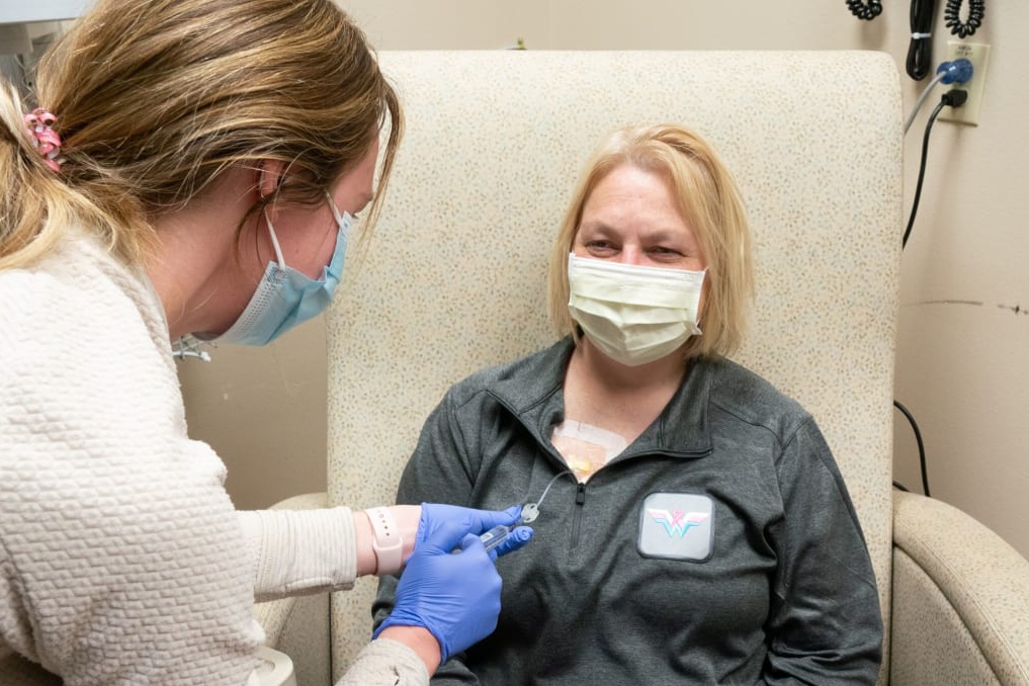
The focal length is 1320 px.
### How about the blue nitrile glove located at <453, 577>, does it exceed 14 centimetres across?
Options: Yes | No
No

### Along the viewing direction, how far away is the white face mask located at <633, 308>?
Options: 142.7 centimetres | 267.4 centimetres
142.7 centimetres

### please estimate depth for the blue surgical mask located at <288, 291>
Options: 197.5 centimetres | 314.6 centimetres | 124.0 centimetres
124.0 centimetres

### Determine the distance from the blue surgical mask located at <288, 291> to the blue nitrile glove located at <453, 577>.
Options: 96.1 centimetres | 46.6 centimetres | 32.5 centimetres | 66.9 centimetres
32.5 centimetres

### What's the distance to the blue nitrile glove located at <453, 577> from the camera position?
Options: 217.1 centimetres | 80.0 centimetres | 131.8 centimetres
131.8 centimetres

